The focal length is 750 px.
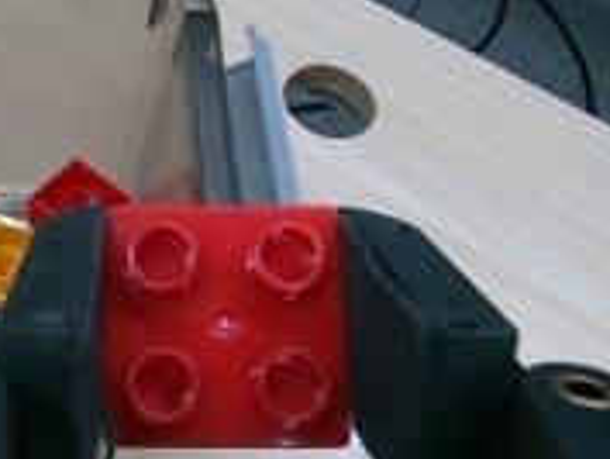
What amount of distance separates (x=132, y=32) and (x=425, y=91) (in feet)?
0.688

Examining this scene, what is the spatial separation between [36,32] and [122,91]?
4.0 centimetres

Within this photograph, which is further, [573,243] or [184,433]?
[573,243]

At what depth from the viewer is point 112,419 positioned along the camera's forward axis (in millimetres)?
90

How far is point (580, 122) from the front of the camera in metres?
0.445

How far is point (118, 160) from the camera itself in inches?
12.22

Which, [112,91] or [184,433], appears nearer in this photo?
[184,433]

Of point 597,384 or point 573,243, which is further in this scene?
point 573,243

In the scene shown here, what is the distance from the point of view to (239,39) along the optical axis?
41.2 centimetres

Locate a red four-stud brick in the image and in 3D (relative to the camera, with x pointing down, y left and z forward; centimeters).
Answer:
(225,326), at (1.2, 1.0, 9.6)

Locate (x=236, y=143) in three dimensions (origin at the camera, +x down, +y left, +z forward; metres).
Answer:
(-0.025, 0.021, 0.220)

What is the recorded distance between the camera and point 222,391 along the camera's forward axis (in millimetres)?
95

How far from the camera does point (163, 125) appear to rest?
0.262 meters

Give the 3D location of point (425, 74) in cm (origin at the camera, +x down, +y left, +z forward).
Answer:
(-8.6, -6.4, 43.4)

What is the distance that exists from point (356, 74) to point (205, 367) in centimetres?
34.4

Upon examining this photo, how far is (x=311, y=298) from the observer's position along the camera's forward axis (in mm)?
99

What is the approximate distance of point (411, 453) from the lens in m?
0.080

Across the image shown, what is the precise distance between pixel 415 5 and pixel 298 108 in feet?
3.651
